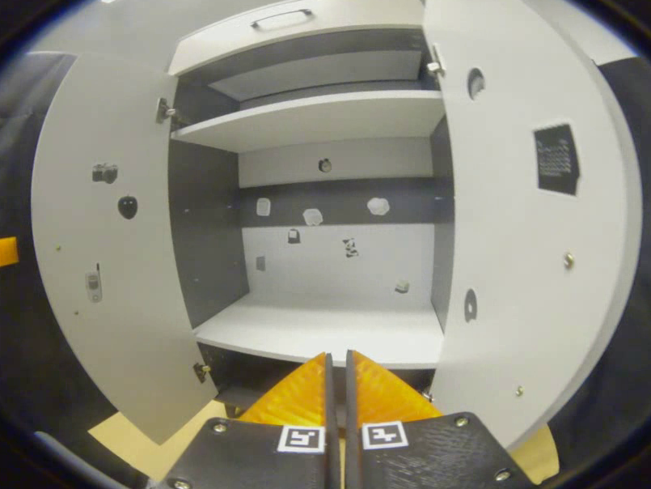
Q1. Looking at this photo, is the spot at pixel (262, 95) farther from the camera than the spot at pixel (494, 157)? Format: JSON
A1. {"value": true}

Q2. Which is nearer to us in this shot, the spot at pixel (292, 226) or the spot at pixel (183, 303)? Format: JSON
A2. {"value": "spot at pixel (183, 303)"}

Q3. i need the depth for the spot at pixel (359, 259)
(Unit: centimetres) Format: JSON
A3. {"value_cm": 61.0}

